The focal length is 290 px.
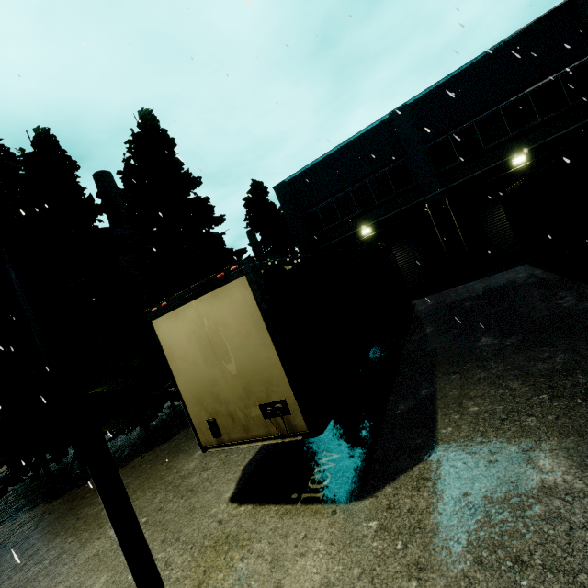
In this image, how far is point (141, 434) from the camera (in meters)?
12.2

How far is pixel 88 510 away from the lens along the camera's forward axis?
23.3 ft

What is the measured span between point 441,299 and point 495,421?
10.8 metres

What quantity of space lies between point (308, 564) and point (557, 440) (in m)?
3.39

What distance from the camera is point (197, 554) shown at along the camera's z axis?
166 inches

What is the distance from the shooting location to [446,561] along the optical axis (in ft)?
9.27

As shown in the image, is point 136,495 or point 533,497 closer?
point 533,497

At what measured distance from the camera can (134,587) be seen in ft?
13.4

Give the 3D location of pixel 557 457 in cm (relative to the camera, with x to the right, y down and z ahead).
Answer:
(308, 192, 344)

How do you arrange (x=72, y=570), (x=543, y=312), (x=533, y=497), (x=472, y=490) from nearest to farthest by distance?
(x=533, y=497) → (x=472, y=490) → (x=72, y=570) → (x=543, y=312)

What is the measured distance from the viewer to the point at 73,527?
6520 millimetres

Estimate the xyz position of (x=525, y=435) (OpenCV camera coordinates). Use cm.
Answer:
(312, 190, 397)

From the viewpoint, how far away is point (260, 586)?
3.35 metres

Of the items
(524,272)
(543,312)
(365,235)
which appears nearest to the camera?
(543,312)

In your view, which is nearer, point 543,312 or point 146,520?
point 146,520

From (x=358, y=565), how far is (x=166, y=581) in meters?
2.74

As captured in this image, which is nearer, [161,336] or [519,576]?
[519,576]

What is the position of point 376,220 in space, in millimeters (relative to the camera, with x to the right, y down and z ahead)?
(4816, -4278, 17219)

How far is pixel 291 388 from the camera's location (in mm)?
3938

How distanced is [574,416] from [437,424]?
5.80ft

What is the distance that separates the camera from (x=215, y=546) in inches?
167

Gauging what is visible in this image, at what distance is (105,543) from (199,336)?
4.56 meters

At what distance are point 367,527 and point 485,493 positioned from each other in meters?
1.42
